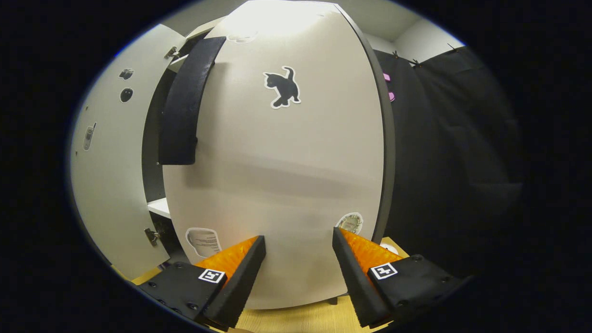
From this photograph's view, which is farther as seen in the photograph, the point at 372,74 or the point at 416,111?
the point at 416,111

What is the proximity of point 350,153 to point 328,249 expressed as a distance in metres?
0.125

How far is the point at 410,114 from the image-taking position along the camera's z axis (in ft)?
2.033

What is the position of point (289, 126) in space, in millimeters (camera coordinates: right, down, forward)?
(-6, -40, 130)

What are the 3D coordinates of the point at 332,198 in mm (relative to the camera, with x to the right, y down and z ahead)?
(36, 36, 145)

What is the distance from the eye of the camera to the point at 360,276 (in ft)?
0.203

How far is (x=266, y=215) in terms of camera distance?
133 mm

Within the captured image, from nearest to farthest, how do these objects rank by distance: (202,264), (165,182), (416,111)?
(202,264) < (165,182) < (416,111)

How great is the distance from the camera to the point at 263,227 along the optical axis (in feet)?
0.439

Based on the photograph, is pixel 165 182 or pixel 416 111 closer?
pixel 165 182

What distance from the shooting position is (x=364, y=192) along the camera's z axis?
0.151m

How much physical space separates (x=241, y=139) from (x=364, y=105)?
5.21 inches

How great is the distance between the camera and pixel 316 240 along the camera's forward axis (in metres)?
0.147

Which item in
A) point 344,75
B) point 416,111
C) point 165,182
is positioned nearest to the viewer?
point 165,182

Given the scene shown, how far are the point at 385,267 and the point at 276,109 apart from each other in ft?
0.520

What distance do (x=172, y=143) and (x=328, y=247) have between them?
0.193 meters

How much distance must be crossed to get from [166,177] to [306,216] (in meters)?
0.144

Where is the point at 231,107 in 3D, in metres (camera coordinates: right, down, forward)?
(-0.056, -0.060, 0.118)

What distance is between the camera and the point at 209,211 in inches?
4.77

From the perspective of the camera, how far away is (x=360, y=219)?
154mm

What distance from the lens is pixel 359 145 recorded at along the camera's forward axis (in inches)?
5.73

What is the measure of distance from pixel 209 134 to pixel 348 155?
132 mm
